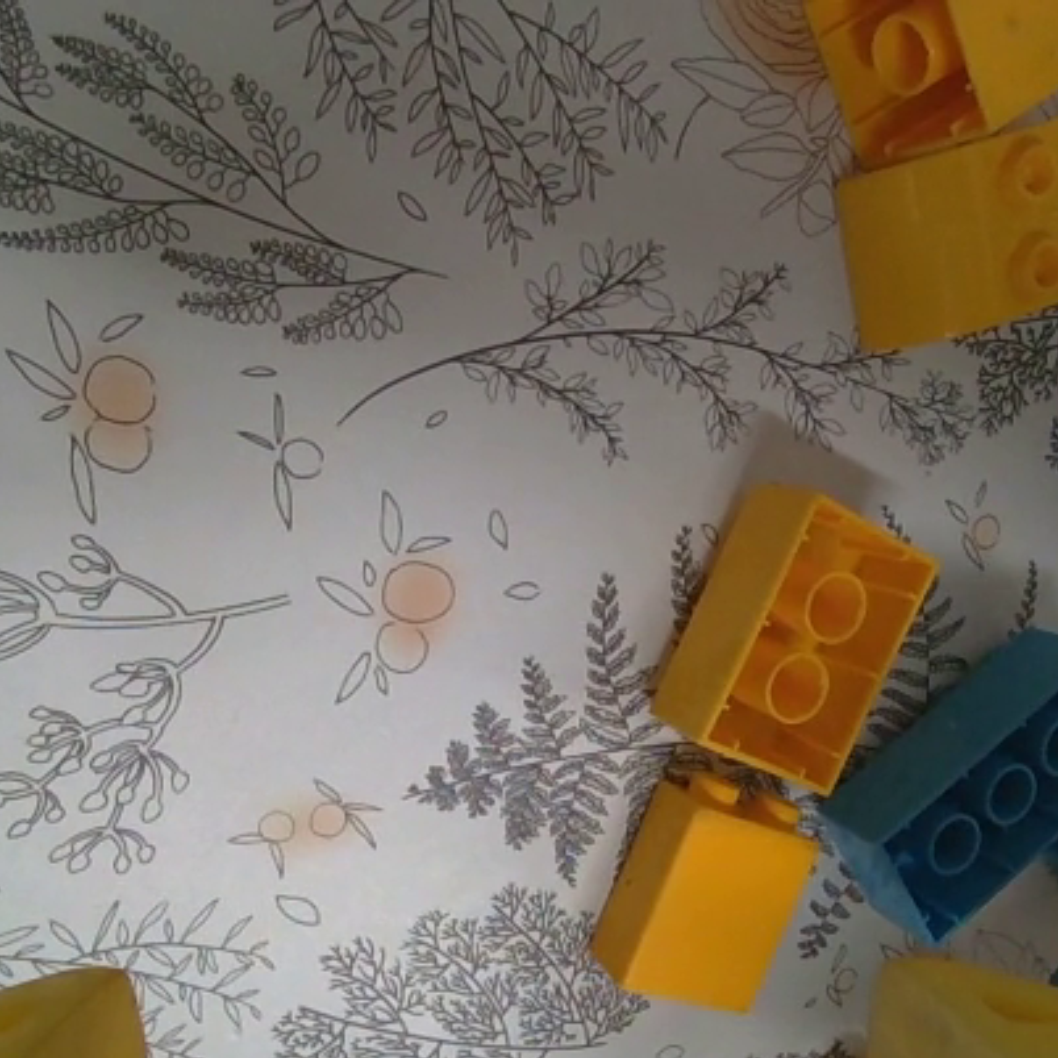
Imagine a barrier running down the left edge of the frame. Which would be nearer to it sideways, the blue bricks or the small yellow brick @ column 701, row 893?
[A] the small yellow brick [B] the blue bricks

A

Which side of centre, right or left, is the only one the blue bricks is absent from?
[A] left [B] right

A

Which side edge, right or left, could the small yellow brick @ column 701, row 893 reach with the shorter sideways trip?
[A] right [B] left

A

